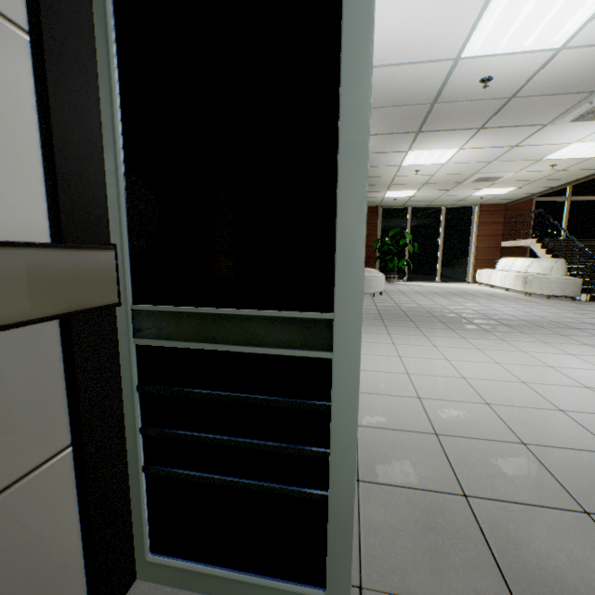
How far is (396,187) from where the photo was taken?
9.47m

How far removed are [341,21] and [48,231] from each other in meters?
0.86

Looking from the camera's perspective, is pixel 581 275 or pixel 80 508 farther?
pixel 581 275

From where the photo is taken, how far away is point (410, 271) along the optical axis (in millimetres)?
13344

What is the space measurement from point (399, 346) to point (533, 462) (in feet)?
6.96

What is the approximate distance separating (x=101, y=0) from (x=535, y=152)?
805 centimetres

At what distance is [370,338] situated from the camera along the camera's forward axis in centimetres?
407

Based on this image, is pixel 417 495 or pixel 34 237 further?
pixel 417 495

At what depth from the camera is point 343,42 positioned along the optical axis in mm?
694

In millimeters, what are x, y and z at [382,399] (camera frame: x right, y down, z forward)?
(674, 807, 2357)

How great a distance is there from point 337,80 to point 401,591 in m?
1.58

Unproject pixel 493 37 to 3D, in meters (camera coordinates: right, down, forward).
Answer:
(1.95, -2.59, 2.97)

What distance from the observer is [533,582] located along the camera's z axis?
104cm

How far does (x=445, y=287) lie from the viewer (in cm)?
1085

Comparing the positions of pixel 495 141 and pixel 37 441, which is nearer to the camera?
pixel 37 441

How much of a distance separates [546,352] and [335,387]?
398 cm

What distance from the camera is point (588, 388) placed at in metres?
2.60

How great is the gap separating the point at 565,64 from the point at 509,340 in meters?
3.30

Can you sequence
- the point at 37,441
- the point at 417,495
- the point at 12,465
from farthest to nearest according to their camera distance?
the point at 417,495
the point at 37,441
the point at 12,465

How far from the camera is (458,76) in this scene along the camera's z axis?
3.62m

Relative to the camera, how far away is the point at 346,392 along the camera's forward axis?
0.81 meters

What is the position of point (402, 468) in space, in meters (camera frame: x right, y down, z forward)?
(0.56, 0.91, 1.59)

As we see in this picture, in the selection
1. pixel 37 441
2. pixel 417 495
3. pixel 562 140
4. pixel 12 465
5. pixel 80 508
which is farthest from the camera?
pixel 562 140
